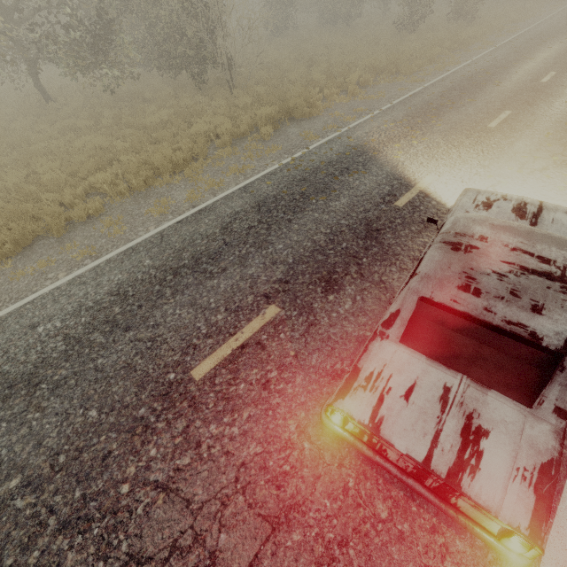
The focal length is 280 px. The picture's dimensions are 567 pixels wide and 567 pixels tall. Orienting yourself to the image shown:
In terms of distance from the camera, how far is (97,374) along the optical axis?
3824mm

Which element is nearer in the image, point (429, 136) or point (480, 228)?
point (480, 228)

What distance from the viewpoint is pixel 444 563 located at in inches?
94.7

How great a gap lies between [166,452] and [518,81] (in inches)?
609

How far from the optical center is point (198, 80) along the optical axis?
13.6 meters

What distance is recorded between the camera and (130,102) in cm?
1377

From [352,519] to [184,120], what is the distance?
537 inches

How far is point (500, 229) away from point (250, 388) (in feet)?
10.8

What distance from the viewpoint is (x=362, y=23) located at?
24.0 m

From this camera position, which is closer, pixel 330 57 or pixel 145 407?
pixel 145 407

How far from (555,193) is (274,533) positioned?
7.58m

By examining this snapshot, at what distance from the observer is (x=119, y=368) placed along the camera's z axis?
3.86m

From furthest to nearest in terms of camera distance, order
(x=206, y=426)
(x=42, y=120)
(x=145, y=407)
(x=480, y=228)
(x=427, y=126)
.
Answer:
1. (x=42, y=120)
2. (x=427, y=126)
3. (x=145, y=407)
4. (x=206, y=426)
5. (x=480, y=228)

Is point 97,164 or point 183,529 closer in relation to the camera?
point 183,529

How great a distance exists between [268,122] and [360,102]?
4107 mm

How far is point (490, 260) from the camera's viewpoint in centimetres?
265

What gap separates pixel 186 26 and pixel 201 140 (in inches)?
332

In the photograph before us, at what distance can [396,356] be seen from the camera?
2.66m

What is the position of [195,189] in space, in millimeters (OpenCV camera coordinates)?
(-2389, -2557, 7684)

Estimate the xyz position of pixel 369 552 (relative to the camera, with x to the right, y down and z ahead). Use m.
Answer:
(0.75, 2.34, 2.47)

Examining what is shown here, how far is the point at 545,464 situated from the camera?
2029 millimetres

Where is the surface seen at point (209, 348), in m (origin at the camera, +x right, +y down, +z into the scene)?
(-1.02, 0.90, 3.93)

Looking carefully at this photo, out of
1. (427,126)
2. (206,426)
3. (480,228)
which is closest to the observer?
(480,228)
